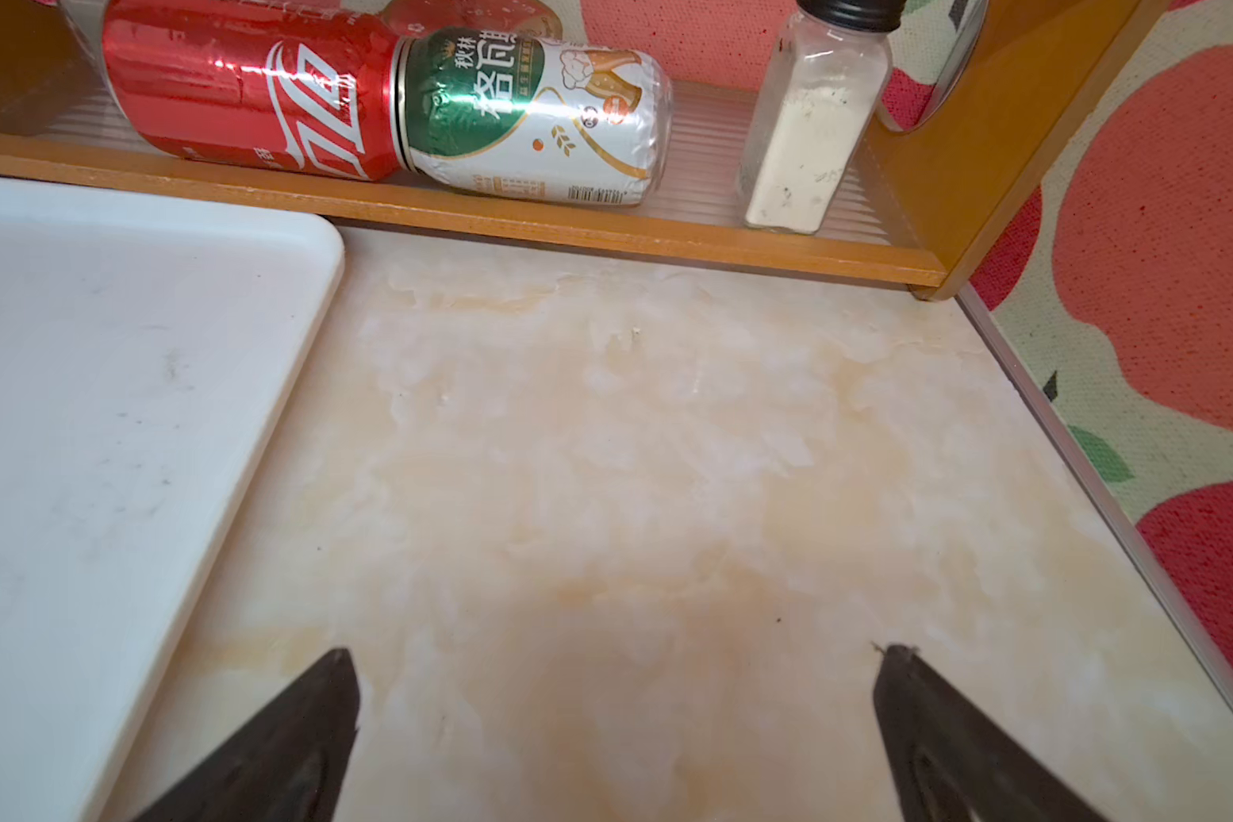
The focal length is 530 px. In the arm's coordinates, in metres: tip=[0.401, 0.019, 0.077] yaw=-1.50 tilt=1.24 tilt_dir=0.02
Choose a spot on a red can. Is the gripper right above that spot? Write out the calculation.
Red can: at (245, 80)
Going straight down, the gripper lands at: (581, 764)
Offset right in the image: about -0.158 m
Offset up in the image: about 0.208 m
Image right, in the arm's axes = (cos(yaw), sin(yaw)) = (cos(-1.50), sin(-1.50)) = (0.071, -0.997)
Image up, in the arm's axes = (-sin(yaw), cos(yaw)) = (0.997, 0.071)
Move = offset right * image right + offset up * image up = -0.158 * (0.071, -0.997) + 0.208 * (0.997, 0.071) = (0.196, 0.172) m
New position = tip + move = (0.401, 0.019) + (0.196, 0.172) = (0.597, 0.191) m
Length of the move = sqrt(0.196^2 + 0.172^2) = 0.261 m
Lined up (within 0.02 m)? 0.261 >= 0.02, so no
